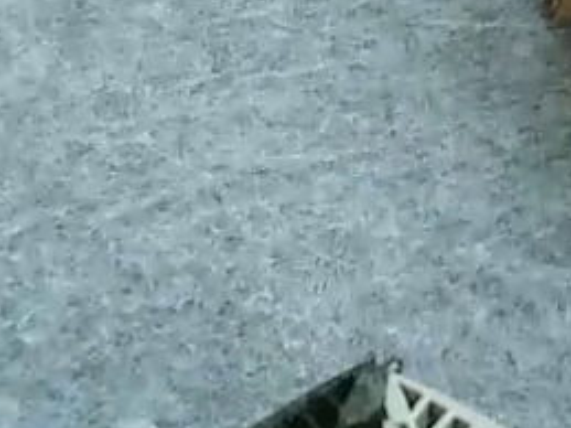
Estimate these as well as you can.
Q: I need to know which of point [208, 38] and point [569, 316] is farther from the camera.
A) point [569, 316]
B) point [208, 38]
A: B)
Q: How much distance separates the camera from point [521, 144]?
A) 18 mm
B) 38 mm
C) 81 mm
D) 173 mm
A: D)
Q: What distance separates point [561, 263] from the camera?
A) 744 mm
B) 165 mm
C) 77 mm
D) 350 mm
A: B)
